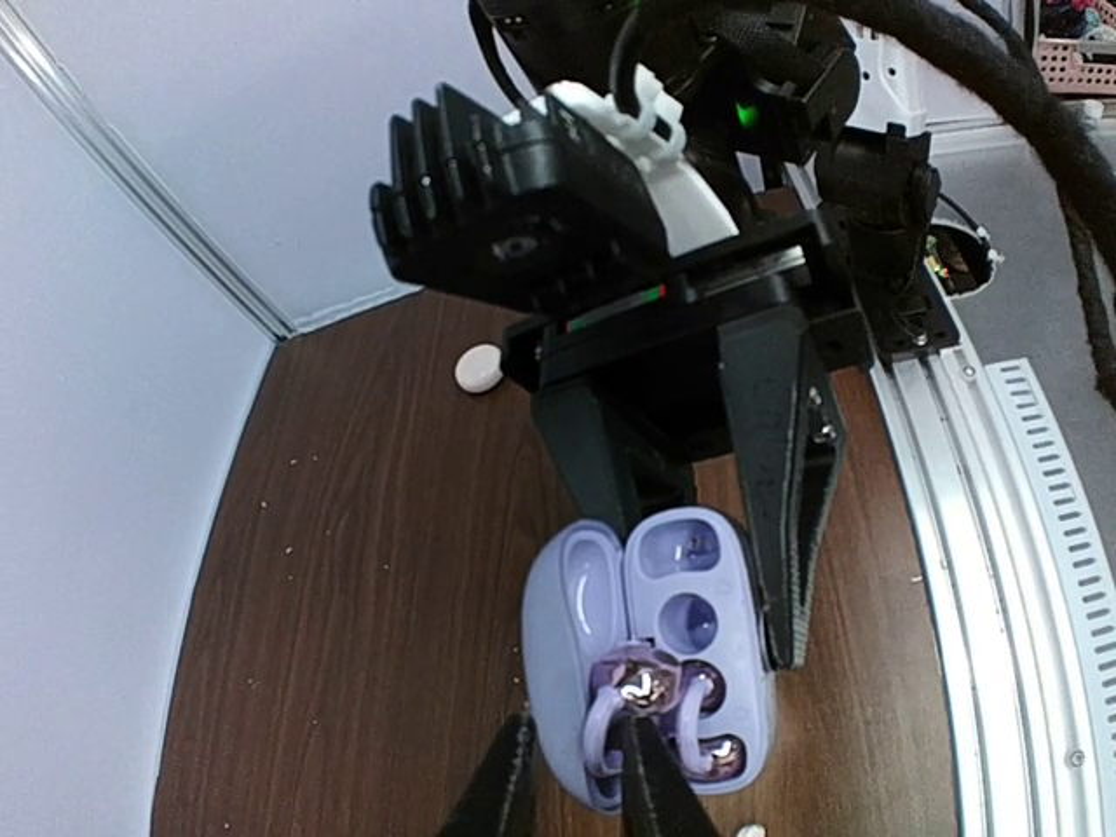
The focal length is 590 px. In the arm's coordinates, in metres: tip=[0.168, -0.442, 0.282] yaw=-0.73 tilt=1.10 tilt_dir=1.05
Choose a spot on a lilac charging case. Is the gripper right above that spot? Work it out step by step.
Lilac charging case: at (598, 593)
Spot straight below the gripper: (600, 745)
Error right in the image ≈ 0.000 m
Error up in the image ≈ 0.032 m
Image right, in the arm's axes = (cos(yaw), sin(yaw)) = (cos(-0.73), sin(-0.73)) = (0.745, -0.667)
Image up, in the arm's axes = (-sin(yaw), cos(yaw)) = (0.667, 0.745)
Move = error right × image right + error up × image up = 0.000 × (0.745, -0.667) + 0.032 × (0.667, 0.745) = (0.021, 0.024) m
Target = tip + move = (0.168, -0.442) + (0.021, 0.024) = (0.189, -0.418) m
Distance to move = √(0.021² + 0.024²) = 0.032 m
Lined up (within 0.02 m)? 0.032 ≥ 0.02, so no
